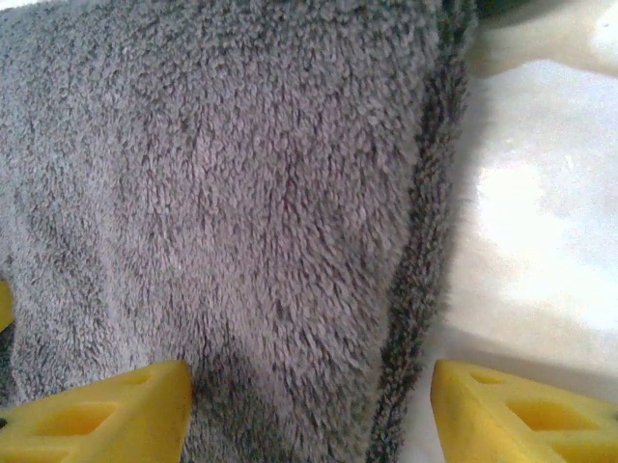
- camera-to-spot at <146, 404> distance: 7.0 centimeters
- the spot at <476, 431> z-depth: 7.1 centimeters
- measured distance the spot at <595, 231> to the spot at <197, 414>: 10.7 centimeters
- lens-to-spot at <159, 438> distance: 7.6 centimeters
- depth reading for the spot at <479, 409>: 6.9 centimeters
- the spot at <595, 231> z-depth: 7.7 centimeters
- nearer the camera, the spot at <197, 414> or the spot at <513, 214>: the spot at <513, 214>
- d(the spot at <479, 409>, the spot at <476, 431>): 0.5 centimeters
